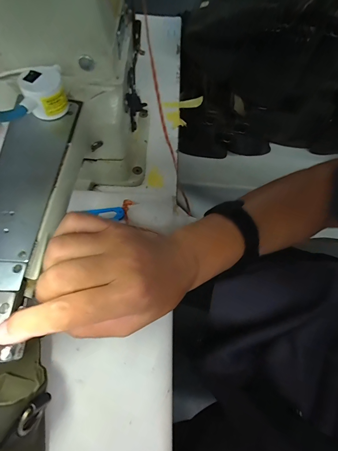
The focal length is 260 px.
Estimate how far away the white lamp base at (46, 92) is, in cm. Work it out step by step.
Opposite edges: (42, 66), (42, 120)
Actual span ≈ 5.0 cm
Span in pixels = 120 − 66 = 54 px
Distance from the camera = focal length × actual span / span in pixels = 260 × 5.0 / 54 = 24.1 cm
